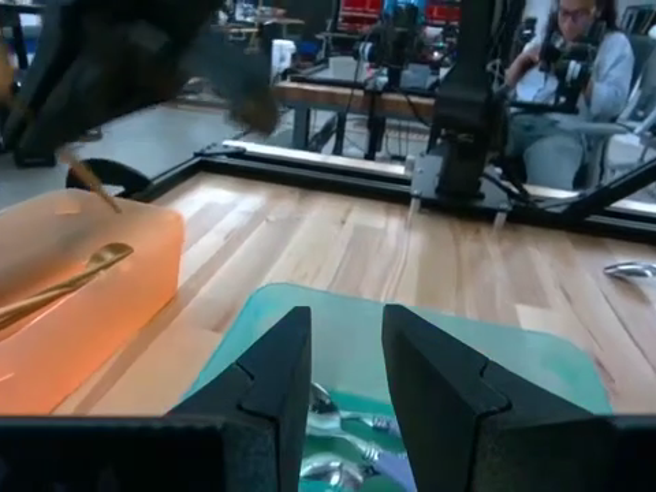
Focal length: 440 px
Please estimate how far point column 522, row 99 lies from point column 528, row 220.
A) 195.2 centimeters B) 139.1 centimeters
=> B
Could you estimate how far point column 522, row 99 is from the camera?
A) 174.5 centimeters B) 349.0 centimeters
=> A
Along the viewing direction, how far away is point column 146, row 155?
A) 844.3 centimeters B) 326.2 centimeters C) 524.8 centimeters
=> B
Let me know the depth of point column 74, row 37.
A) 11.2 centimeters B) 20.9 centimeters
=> B
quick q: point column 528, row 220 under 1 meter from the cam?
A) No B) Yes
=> B
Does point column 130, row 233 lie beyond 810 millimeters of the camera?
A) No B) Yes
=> A
